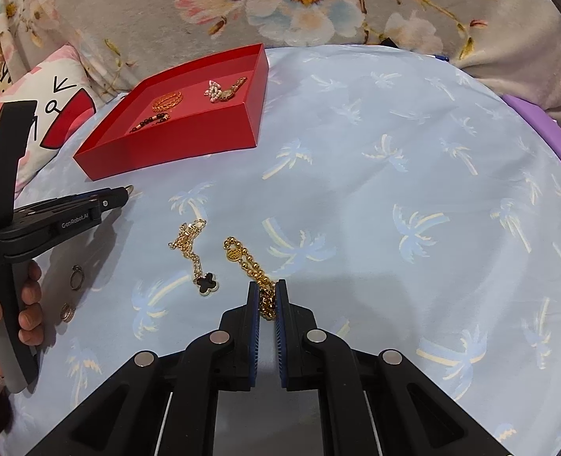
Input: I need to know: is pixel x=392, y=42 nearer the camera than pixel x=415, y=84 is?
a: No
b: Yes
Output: a
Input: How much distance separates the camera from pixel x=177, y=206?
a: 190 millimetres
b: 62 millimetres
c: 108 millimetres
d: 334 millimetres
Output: a
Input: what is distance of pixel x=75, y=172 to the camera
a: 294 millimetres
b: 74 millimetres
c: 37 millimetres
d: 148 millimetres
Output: a
